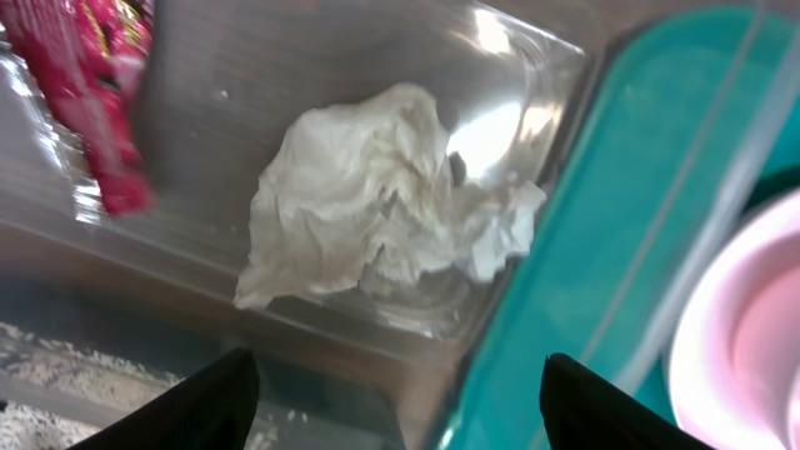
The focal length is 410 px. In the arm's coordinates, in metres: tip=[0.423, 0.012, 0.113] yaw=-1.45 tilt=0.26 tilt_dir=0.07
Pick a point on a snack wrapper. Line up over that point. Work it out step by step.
Snack wrapper: at (81, 39)
Where the gripper would land: (396, 248)
Gap right in the image: about -0.121 m
Gap up in the image: about 0.090 m
Image right, in the arm's axes = (cos(yaw), sin(yaw)) = (cos(-1.45), sin(-1.45)) = (0.121, -0.993)
Image up, in the arm's axes = (-sin(yaw), cos(yaw)) = (0.993, 0.121)
Move = gap right * image right + gap up * image up = -0.121 * (0.121, -0.993) + 0.090 * (0.993, 0.121) = (0.075, 0.131) m
Target = tip + move = (0.423, 0.012) + (0.075, 0.131) = (0.498, 0.143) m
Length of the move = sqrt(0.075^2 + 0.131^2) = 0.151 m
Lined up before the move (within 0.02 m)? 0.151 >= 0.02, so no
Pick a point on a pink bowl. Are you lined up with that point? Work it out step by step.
Pink bowl: at (734, 358)
Where the gripper would land: (396, 248)
Gap right in the image: about 0.175 m
Gap up in the image: about -0.052 m
Image right, in the arm's axes = (cos(yaw), sin(yaw)) = (cos(-1.45), sin(-1.45)) = (0.121, -0.993)
Image up, in the arm's axes = (-sin(yaw), cos(yaw)) = (0.993, 0.121)
Move = gap right * image right + gap up * image up = 0.175 * (0.121, -0.993) + (-0.052) * (0.993, 0.121) = (-0.030, -0.180) m
Target = tip + move = (0.423, 0.012) + (-0.030, -0.180) = (0.393, -0.168) m
Length of the move = sqrt((-0.030)^2 + (-0.180)^2) = 0.182 m
Lined up (within 0.02 m)? 0.182 >= 0.02, so no
